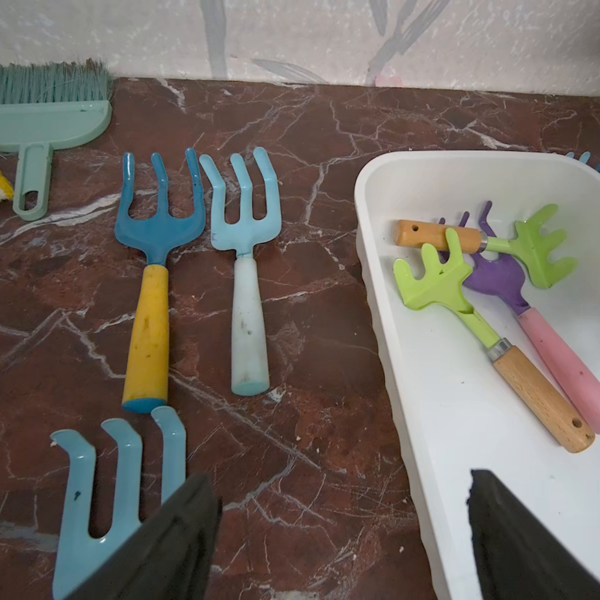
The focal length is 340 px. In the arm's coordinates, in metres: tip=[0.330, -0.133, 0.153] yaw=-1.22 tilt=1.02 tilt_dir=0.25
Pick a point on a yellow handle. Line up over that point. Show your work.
Yellow handle: pixel (151, 290)
Going straight down, the gripper lands at: (305, 503)
Offset right in the image ≈ -0.120 m
Offset up in the image ≈ 0.125 m
Image right, in the arm's axes = (cos(yaw), sin(yaw)) = (cos(-1.22), sin(-1.22)) = (0.344, -0.939)
Image up, in the arm's axes = (-sin(yaw), cos(yaw)) = (0.939, 0.344)
Move = offset right * image right + offset up * image up = -0.120 * (0.344, -0.939) + 0.125 * (0.939, 0.344) = (0.076, 0.156) m
New position = tip + move = (0.330, -0.133) + (0.076, 0.156) = (0.406, 0.023) m
Distance to move = sqrt(0.076^2 + 0.156^2) = 0.174 m
Already lined up (within 0.02 m)? 0.174 >= 0.02, so no
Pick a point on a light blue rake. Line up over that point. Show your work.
Light blue rake: pixel (127, 488)
Going straight down, the gripper lands at: (305, 503)
Offset right in the image ≈ -0.106 m
Offset up in the image ≈ 0.006 m
Image right, in the arm's axes = (cos(yaw), sin(yaw)) = (cos(-1.22), sin(-1.22)) = (0.344, -0.939)
Image up, in the arm's axes = (-sin(yaw), cos(yaw)) = (0.939, 0.344)
Move = offset right * image right + offset up * image up = -0.106 * (0.344, -0.939) + 0.006 * (0.939, 0.344) = (-0.031, 0.102) m
New position = tip + move = (0.330, -0.133) + (-0.031, 0.102) = (0.299, -0.031) m
Distance to move = sqrt((-0.031)^2 + 0.102^2) = 0.107 m
Already lined up (within 0.02 m)? 0.107 >= 0.02, so no
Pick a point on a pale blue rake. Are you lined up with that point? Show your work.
Pale blue rake: pixel (247, 290)
Going straight down, the gripper lands at: (305, 503)
Offset right in the image ≈ -0.052 m
Offset up in the image ≈ 0.131 m
Image right, in the arm's axes = (cos(yaw), sin(yaw)) = (cos(-1.22), sin(-1.22)) = (0.344, -0.939)
Image up, in the arm's axes = (-sin(yaw), cos(yaw)) = (0.939, 0.344)
Move = offset right * image right + offset up * image up = -0.052 * (0.344, -0.939) + 0.131 * (0.939, 0.344) = (0.105, 0.094) m
New position = tip + move = (0.330, -0.133) + (0.105, 0.094) = (0.435, -0.039) m
Distance to move = sqrt(0.105^2 + 0.094^2) = 0.141 m
Lined up (within 0.02 m)? 0.141 >= 0.02, so no
